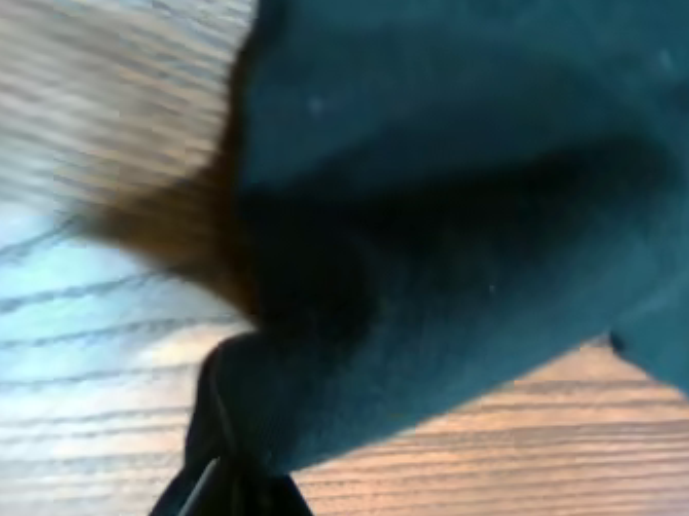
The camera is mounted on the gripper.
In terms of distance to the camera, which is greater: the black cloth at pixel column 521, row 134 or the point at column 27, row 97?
In this photo, of the black cloth at pixel column 521, row 134 and the point at column 27, row 97, the more distant one is the black cloth at pixel column 521, row 134.
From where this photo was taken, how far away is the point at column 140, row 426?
The z-distance from the camera to the point at column 140, row 426 is 16.5 centimeters.
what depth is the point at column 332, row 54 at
The distance from the camera to the point at column 332, row 54 is 13.0 centimeters.
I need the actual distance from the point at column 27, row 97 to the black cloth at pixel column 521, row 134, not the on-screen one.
The actual distance between the point at column 27, row 97 and the black cloth at pixel column 521, row 134 is close to 10.8 centimeters.
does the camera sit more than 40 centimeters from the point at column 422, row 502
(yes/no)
no
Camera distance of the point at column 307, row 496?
The depth of the point at column 307, row 496 is 21.1 centimeters.
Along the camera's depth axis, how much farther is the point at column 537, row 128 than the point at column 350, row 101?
The distance from the camera to the point at column 537, row 128 exceeds that to the point at column 350, row 101 by 2.6 centimeters.
